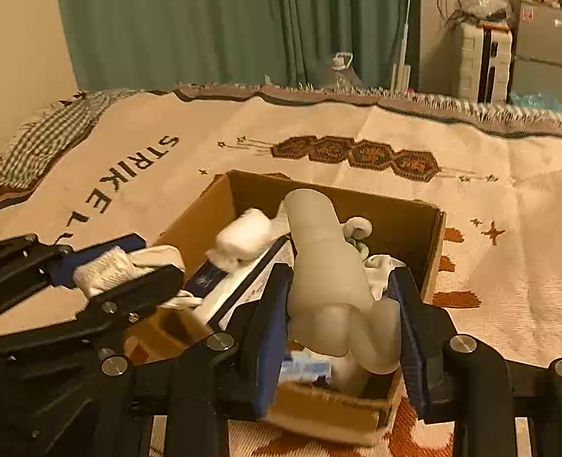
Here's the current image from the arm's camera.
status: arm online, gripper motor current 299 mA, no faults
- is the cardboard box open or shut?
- The box is open at the top.
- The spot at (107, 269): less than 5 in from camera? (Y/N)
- N
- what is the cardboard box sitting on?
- a cream patterned blanket
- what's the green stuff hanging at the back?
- It's a green curtain.
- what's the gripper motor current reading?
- 299 mA
